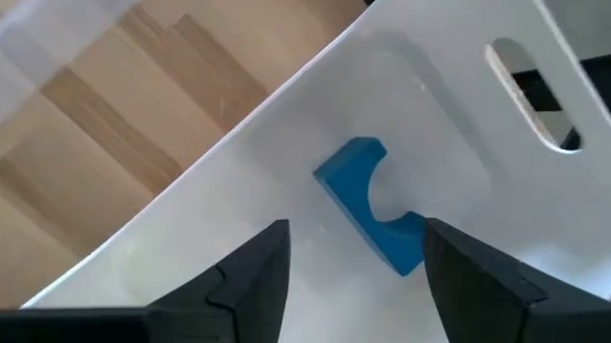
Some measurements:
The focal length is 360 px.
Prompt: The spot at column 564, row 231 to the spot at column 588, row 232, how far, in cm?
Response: Close to 1.1 cm.

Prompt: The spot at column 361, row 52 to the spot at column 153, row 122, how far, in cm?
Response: Close to 10.6 cm.

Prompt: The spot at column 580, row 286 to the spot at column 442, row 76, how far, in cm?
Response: Close to 10.9 cm.

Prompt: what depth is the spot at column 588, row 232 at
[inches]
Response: Maybe 5.8 in.

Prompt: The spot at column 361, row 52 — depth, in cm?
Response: The spot at column 361, row 52 sits about 17.7 cm away.

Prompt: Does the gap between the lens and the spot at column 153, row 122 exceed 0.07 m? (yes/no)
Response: Yes.

